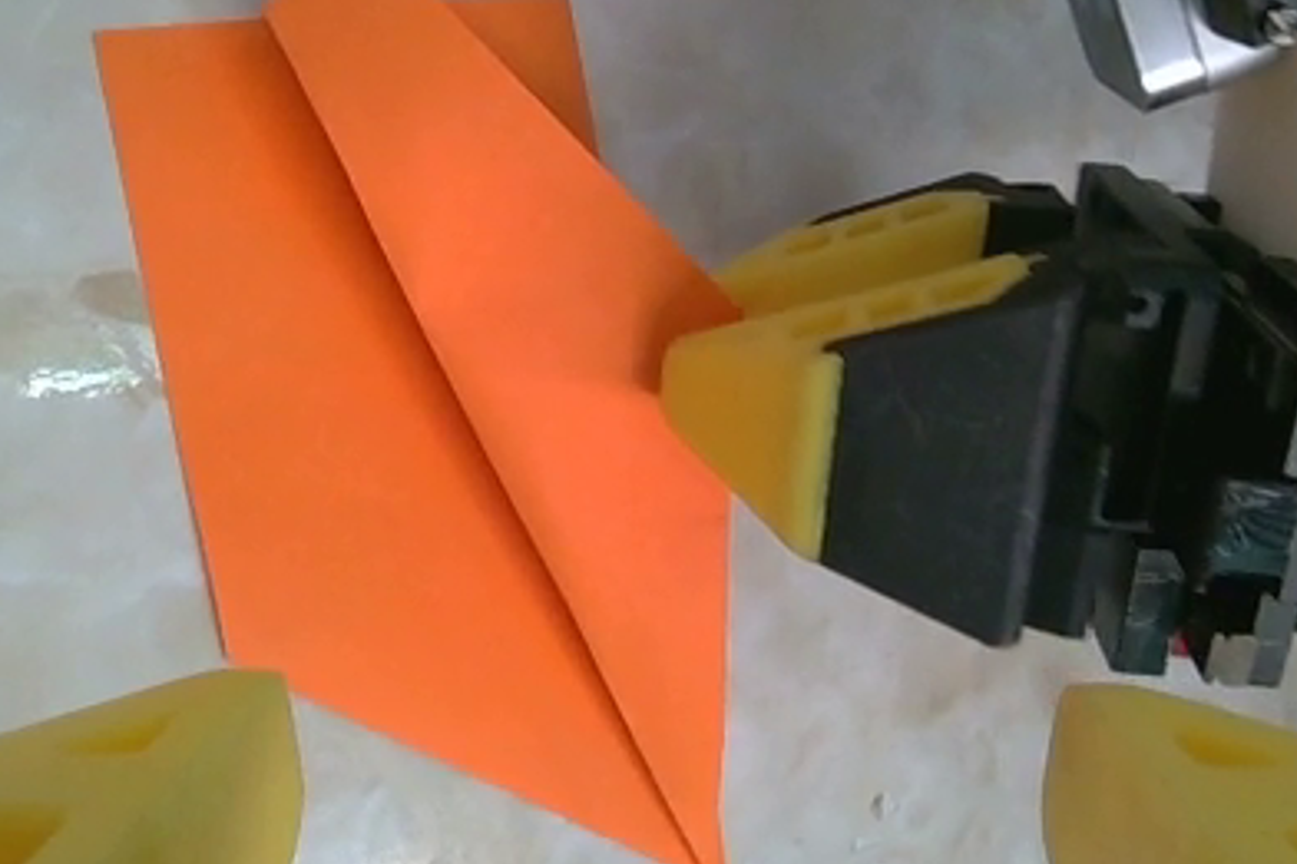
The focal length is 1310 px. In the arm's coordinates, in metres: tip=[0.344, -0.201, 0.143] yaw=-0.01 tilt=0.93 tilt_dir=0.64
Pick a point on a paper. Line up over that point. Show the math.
Paper: pixel (415, 306)
Spot straight below the gripper: (5, 535)
Error right in the picture ≈ 0.056 m
Error up in the picture ≈ 0.034 m
Picture right, in the arm's axes = (cos(yaw), sin(yaw)) = (cos(-0.01), sin(-0.01)) = (1.000, -0.010)
Picture up, in the arm's axes = (-sin(yaw), cos(yaw)) = (0.010, 1.000)
Move = error right × picture right + error up × picture up = 0.056 × (1.000, -0.010) + 0.034 × (0.010, 1.000) = (0.056, 0.033) m
Target = tip + move = (0.344, -0.201) + (0.056, 0.033) = (0.400, -0.168) m
Distance to move = √(0.056² + 0.033²) = 0.065 m
Lined up already (within 0.02 m)? 0.065 ≥ 0.02, so no
